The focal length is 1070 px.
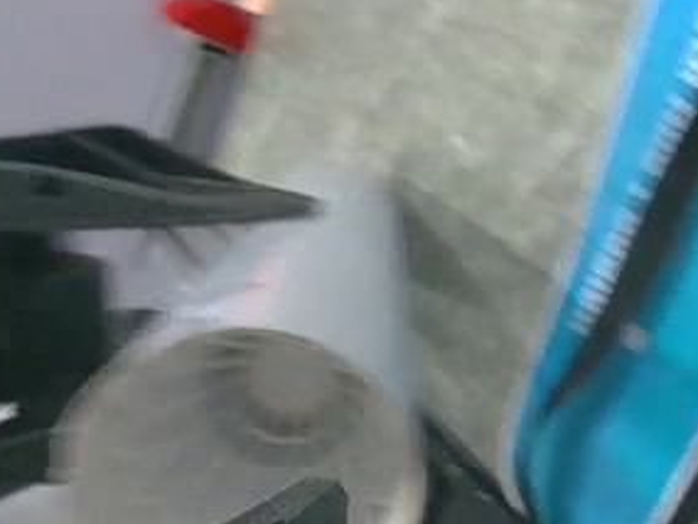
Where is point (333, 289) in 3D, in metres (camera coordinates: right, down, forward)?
(-0.003, 0.007, 0.273)

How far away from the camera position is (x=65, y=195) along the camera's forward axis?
34.4 centimetres

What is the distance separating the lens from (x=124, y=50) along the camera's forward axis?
790 millimetres

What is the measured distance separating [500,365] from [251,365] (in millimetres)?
306

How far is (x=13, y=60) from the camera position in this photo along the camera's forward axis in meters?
0.77

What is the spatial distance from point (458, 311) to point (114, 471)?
34.2 centimetres

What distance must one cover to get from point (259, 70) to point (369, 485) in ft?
1.85

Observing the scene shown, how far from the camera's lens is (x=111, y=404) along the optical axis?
21.8 cm

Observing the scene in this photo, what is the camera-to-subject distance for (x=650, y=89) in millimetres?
435

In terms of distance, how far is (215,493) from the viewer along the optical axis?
22.9 centimetres

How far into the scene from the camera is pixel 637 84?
0.44 m

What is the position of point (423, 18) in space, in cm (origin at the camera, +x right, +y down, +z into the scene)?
(4.4, -13.3, 61.0)

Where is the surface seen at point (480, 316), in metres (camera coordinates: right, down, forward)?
(0.065, 0.027, 0.532)

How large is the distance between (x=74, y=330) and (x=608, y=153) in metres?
0.22

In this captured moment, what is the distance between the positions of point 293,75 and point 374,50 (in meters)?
0.09

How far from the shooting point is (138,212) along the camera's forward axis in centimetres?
35.3

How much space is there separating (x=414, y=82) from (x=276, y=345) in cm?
40.7

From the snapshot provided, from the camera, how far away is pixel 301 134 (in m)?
0.70
